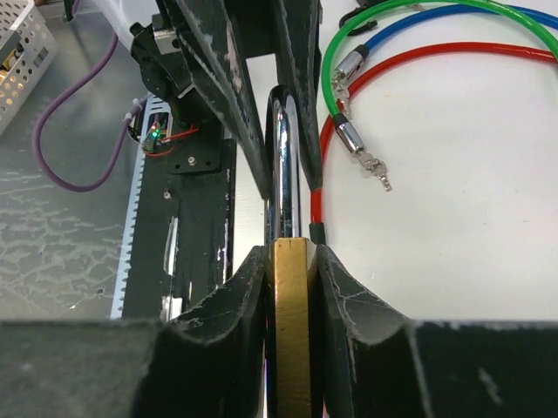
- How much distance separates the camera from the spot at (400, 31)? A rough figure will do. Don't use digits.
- Five hundred forty-one millimetres.
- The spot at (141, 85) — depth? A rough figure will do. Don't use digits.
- Five hundred sixty-eight millimetres.
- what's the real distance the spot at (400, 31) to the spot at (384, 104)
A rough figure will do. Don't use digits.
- One hundred thirty-nine millimetres.
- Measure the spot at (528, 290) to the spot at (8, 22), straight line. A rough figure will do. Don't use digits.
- Eight hundred five millimetres.
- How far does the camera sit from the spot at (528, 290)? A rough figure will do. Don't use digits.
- Three hundred sixty-three millimetres.
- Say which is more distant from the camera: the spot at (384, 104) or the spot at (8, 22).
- The spot at (8, 22).
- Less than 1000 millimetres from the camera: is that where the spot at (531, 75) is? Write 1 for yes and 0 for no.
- 1
